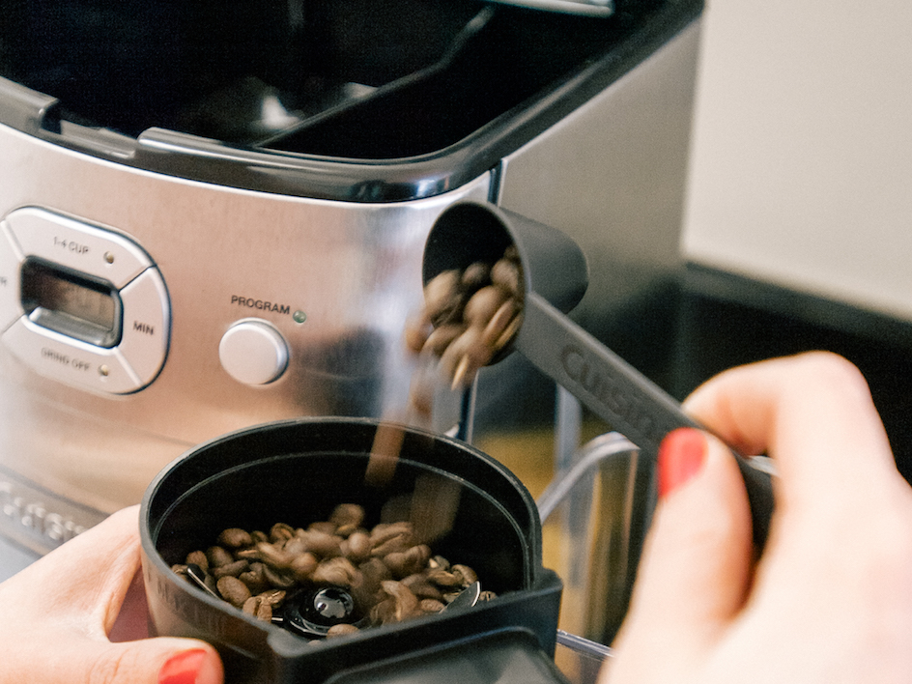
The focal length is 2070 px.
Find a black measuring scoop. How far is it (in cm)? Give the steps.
Position in the image: (566, 336)
Edge pixels: (451, 208), (767, 530)
Apparent size = √((767 - 451)² + (530 - 208)²) = 451 px
Real size ≈ 11.1 cm
Distance = focal length × real size / apparent size = 2070 × 11.1 / 451 = 50.9 cm
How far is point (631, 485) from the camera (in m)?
0.751
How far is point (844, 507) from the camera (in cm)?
42.7
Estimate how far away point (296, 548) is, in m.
0.575
